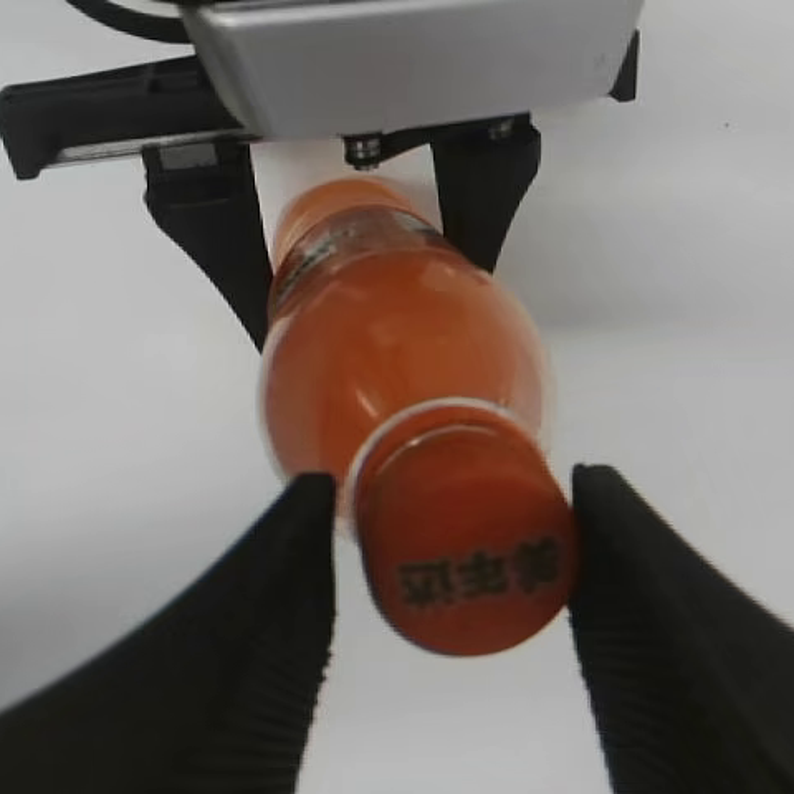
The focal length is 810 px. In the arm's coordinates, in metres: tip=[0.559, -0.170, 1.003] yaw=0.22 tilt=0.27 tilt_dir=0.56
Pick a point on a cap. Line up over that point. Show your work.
Cap: at (463, 538)
Spot straight below the gripper: (457, 537)
Error right in the image ≈ -0.005 m
Error up in the image ≈ 0.012 m
Image right, in the arm's axes = (cos(yaw), sin(yaw)) = (cos(0.22), sin(0.22)) = (0.976, 0.218)
Image up, in the arm's axes = (-sin(yaw), cos(yaw)) = (-0.218, 0.976)
Move = error right · image right + error up · image up = -0.005 · (0.976, 0.218) + 0.012 · (-0.218, 0.976) = (-0.007, 0.011) m
Target = tip + move = (0.559, -0.170) + (-0.007, 0.011) = (0.552, -0.159) m
Length of the move = √((-0.007)² + 0.011²) = 0.013 m
Lined up before the move (within 0.02 m)? 0.013 < 0.02, so yes
